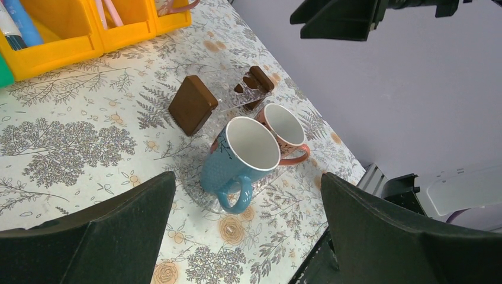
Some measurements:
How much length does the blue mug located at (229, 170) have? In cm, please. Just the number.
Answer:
11.2
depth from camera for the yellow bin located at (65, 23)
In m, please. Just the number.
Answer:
0.347
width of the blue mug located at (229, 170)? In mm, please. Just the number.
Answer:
72
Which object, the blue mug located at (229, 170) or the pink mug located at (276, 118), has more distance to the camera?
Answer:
pink mug
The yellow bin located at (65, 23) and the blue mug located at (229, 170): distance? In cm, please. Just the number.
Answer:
30.7
